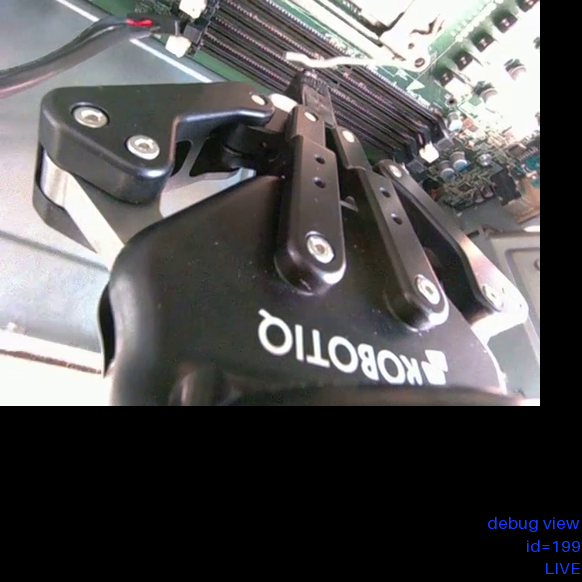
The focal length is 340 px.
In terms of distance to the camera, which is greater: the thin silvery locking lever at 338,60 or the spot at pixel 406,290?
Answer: the thin silvery locking lever at 338,60
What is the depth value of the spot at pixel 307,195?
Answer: 7.4 centimeters
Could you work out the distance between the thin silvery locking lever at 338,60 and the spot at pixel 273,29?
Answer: 3.5 centimeters
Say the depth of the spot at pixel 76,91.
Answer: 7.3 centimeters
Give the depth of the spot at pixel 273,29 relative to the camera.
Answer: 15.8 centimeters
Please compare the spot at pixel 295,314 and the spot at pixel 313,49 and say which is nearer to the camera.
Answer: the spot at pixel 295,314
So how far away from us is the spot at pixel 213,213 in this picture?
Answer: 6.6 centimeters
